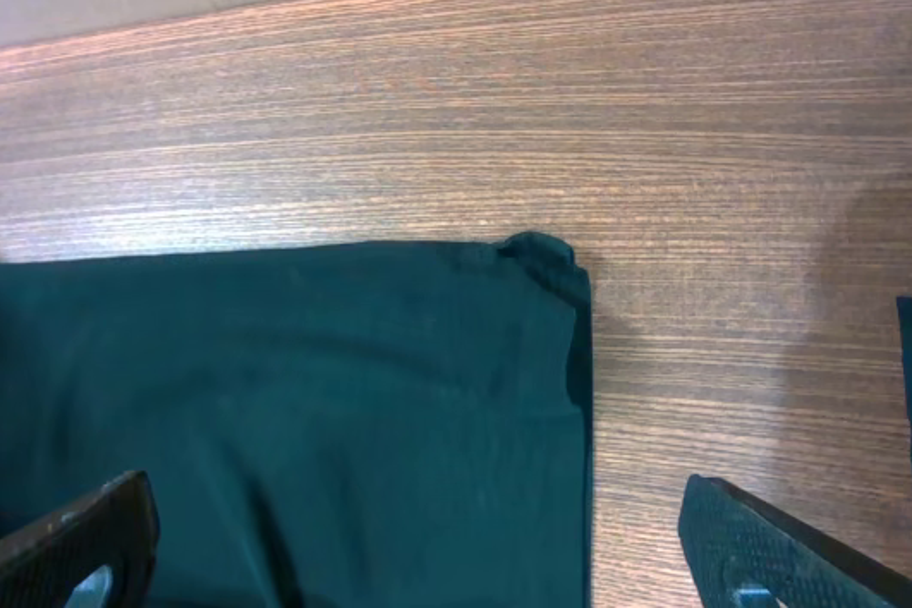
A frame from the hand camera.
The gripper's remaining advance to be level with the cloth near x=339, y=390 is 15.6 centimeters.
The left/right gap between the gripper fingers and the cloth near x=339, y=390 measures 4.6 centimeters to the left.
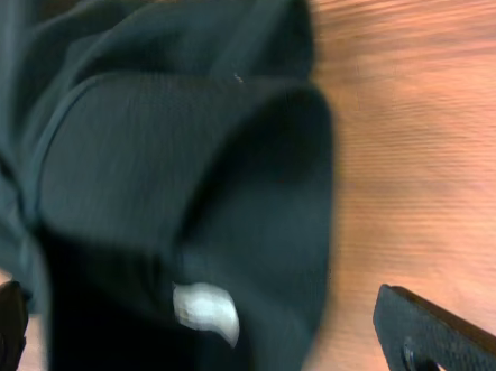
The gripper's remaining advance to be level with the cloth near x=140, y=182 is 5.0 centimeters.
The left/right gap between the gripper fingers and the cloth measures 2.6 centimeters to the left.
